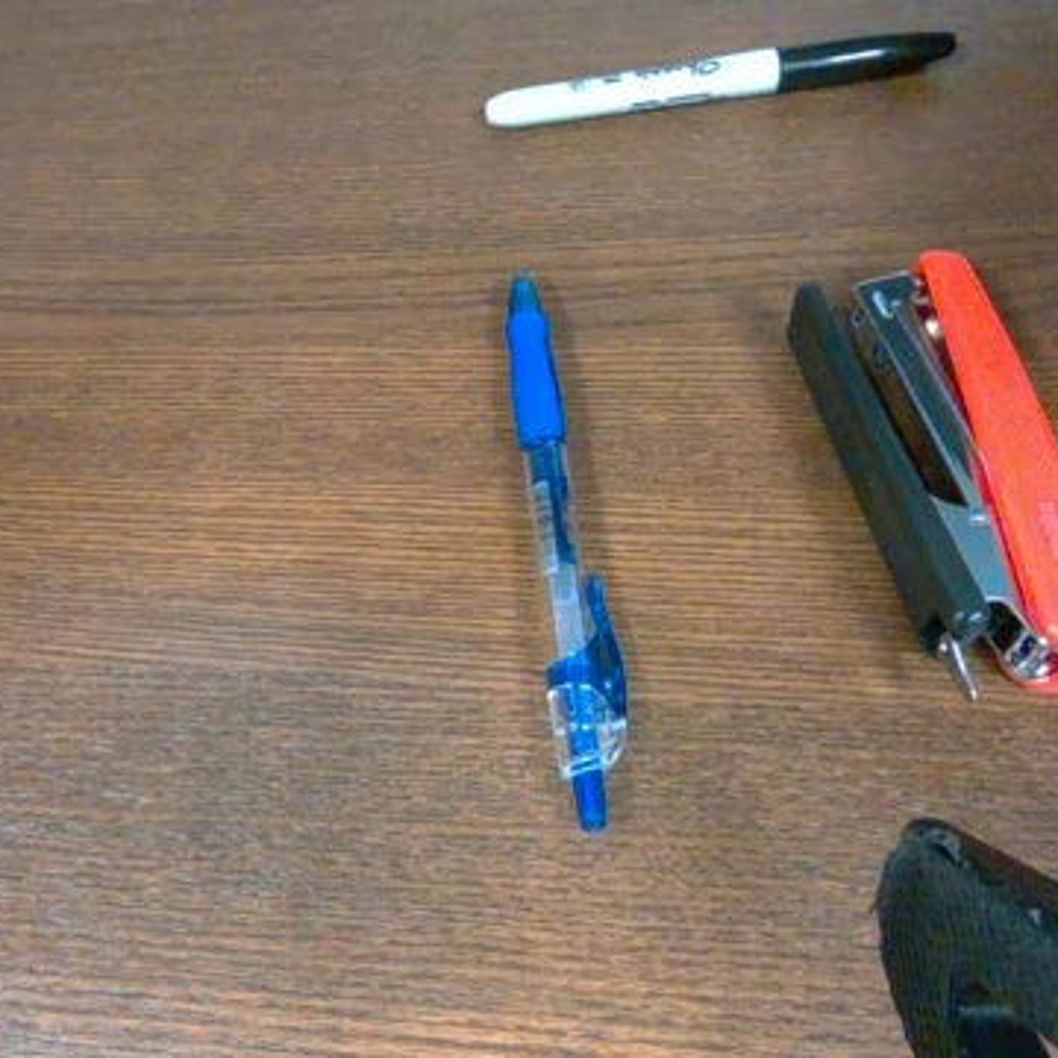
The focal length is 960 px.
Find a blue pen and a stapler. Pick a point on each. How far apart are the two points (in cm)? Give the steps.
Blue pen: at (586, 689), depth ~ 19.3 cm
Stapler: at (912, 368), depth ~ 20.9 cm
Gap in the image plane ~ 10.1 cm
Depth gap = 20.9 - 19.3 = 1.6 cm
Distance = sqrt(gap in the image plane**2 + depth gap**2) = sqrt(10.1**2 + 1.6**2) = 10.2 cm
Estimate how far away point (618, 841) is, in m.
0.187
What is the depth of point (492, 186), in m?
0.286
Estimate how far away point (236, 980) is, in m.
0.184
